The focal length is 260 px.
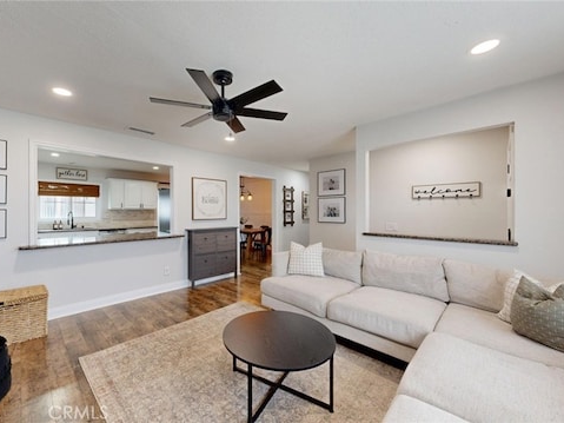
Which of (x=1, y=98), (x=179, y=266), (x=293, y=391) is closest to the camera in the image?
(x=293, y=391)

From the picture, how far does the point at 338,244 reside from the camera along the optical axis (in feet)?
18.2

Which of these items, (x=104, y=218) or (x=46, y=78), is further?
(x=104, y=218)

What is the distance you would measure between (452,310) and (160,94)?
320 cm

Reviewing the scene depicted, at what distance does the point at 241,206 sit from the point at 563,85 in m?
7.35

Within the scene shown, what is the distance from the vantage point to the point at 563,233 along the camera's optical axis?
2545 mm

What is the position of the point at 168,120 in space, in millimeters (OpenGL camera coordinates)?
(-1416, 1112, -3026)

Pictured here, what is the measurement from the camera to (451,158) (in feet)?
14.0

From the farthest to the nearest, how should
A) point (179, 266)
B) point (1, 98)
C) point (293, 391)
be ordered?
1. point (179, 266)
2. point (1, 98)
3. point (293, 391)

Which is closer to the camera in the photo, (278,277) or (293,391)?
(293,391)

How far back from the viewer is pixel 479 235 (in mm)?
4092

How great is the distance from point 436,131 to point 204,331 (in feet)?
10.7

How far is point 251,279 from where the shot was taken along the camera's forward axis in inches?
191

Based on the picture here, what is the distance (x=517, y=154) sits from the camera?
8.87 feet

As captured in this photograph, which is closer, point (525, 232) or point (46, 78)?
point (46, 78)

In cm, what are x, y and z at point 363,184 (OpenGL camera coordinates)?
(99, 35, -354)

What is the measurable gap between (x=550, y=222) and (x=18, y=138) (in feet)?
17.4

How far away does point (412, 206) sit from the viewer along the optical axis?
15.0 ft

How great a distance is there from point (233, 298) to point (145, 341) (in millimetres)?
1514

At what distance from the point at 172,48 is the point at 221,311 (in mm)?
2842

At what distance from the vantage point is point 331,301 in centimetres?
261

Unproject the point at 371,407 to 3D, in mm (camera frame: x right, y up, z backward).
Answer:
(559, -1288, -1821)

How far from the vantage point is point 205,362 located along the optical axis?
6.99ft
